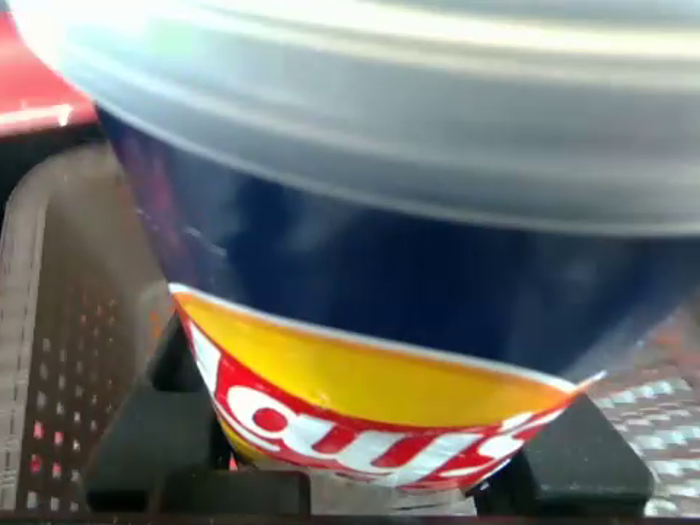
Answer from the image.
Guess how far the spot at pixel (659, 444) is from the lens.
26.2 cm
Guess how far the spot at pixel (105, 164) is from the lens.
21.9 cm
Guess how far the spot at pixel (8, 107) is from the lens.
19.5 cm
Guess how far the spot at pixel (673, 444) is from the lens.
26.2 cm
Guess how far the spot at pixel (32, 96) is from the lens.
19.7 cm
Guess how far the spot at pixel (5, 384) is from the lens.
15.2 cm
